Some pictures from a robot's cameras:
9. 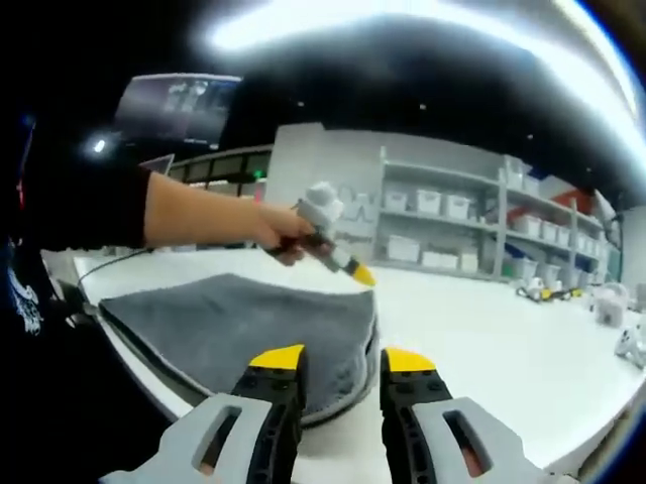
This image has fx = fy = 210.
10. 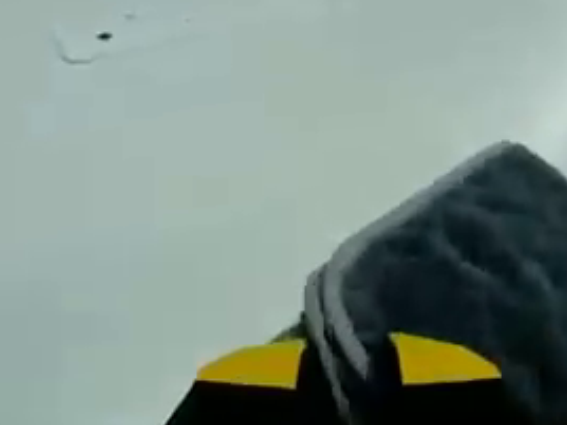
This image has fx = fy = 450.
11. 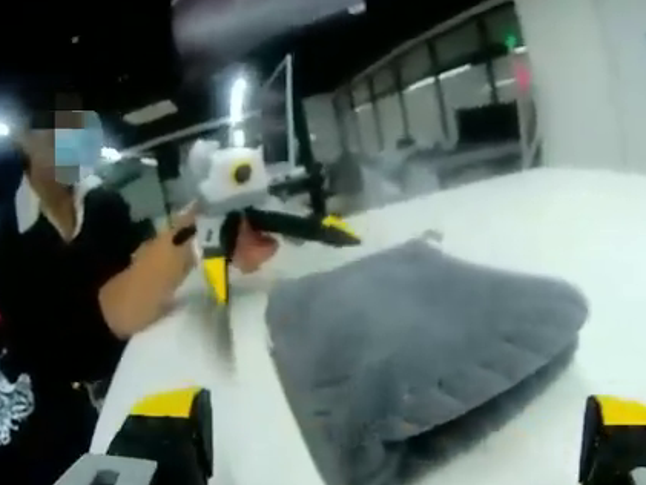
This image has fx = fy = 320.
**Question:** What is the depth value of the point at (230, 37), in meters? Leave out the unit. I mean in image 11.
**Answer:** 0.7

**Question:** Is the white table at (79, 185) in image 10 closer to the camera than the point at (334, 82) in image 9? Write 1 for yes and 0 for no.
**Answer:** 1

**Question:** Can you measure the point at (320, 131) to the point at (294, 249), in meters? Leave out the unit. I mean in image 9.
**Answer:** 3.1

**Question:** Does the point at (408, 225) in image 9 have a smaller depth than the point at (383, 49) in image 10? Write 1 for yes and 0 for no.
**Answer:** 0

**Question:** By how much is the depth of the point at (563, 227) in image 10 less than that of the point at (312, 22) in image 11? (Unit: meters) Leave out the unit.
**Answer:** 0.4

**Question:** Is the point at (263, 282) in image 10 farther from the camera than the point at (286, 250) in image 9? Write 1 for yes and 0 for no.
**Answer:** 0

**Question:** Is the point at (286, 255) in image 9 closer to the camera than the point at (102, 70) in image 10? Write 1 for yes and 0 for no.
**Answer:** 0

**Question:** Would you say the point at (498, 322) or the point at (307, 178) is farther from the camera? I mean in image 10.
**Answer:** point at (307, 178)

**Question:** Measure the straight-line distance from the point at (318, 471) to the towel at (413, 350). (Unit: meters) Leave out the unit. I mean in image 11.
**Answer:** 0.1

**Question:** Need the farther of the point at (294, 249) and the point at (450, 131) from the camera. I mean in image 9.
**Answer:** point at (450, 131)

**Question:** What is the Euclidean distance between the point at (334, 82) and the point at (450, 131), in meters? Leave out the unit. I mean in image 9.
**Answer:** 1.9

